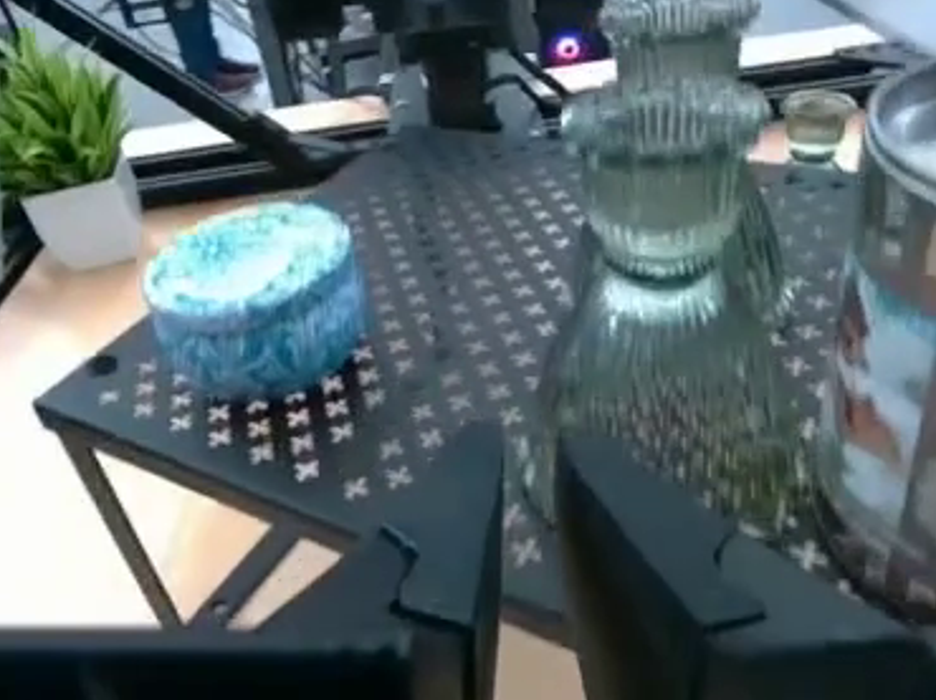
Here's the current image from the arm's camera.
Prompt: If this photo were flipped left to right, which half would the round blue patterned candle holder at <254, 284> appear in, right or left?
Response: right

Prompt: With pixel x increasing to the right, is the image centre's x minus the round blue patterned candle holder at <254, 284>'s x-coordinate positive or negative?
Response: positive

